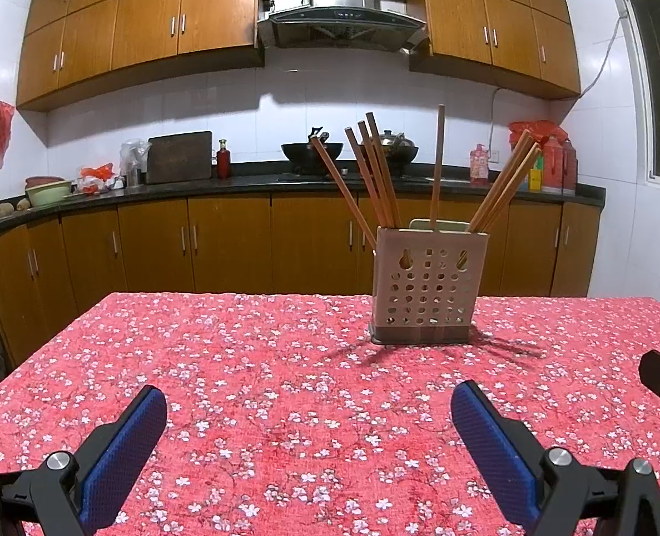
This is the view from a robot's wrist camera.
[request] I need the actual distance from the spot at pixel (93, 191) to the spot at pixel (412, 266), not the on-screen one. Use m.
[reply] 2.08 meters
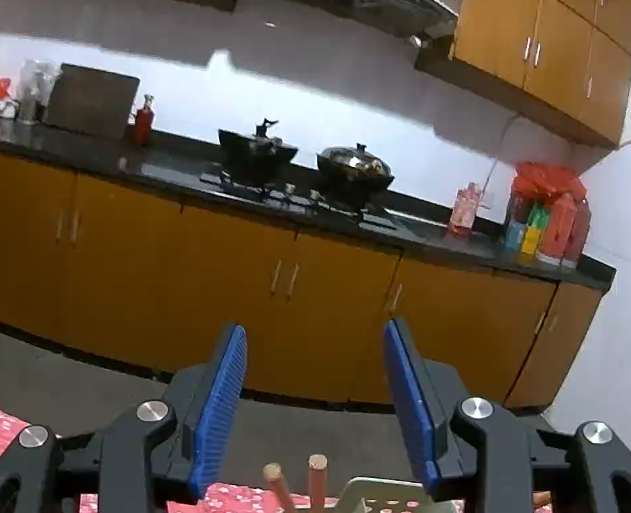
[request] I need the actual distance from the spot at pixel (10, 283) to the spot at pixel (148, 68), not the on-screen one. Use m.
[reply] 1.09 meters
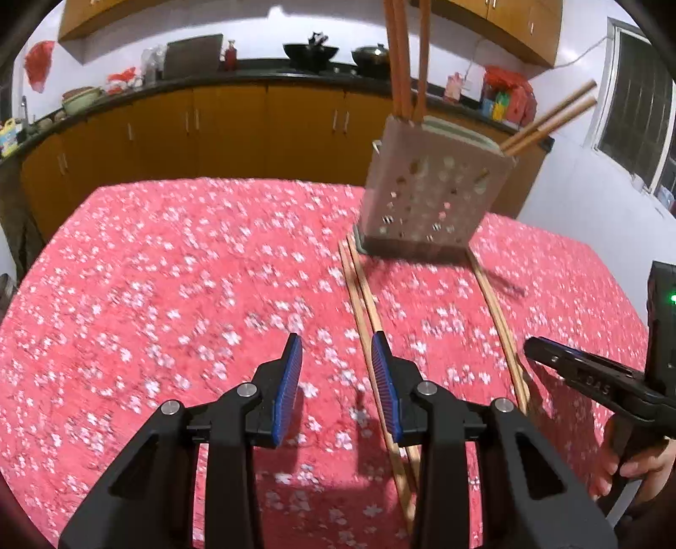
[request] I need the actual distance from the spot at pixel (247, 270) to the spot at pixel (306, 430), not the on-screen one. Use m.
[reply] 0.15 meters
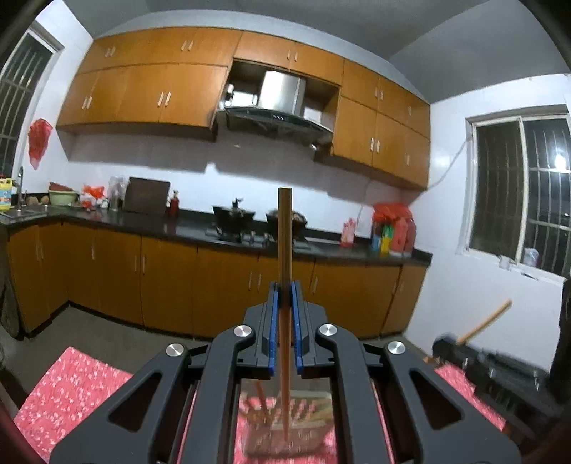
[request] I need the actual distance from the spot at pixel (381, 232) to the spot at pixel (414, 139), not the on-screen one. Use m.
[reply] 1.00 meters
